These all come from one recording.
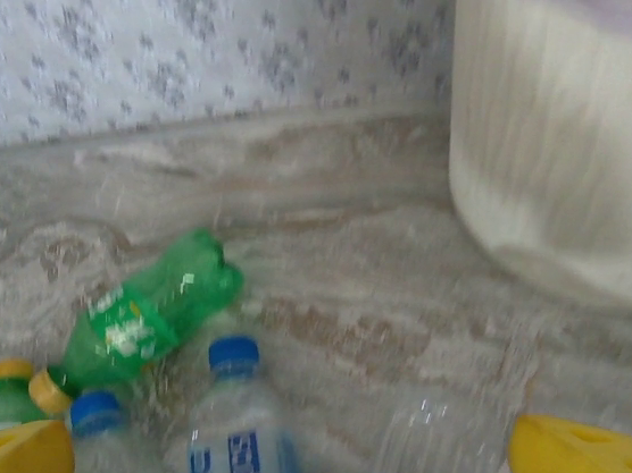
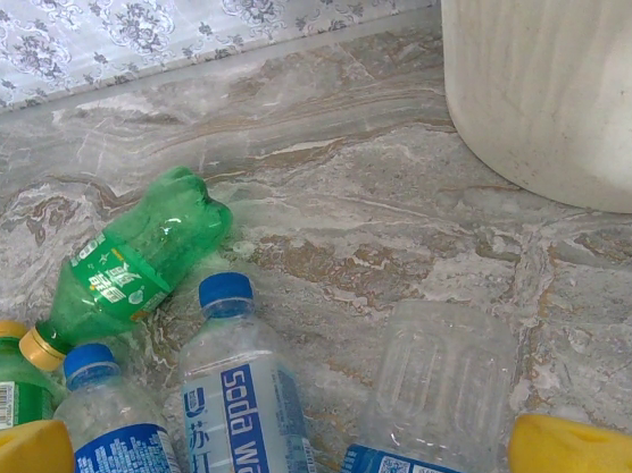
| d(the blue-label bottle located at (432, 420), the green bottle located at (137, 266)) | 19 cm. |
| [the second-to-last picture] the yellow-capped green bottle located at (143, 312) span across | 6 cm. |
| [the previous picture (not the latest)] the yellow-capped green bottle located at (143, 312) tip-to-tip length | 14 cm. |
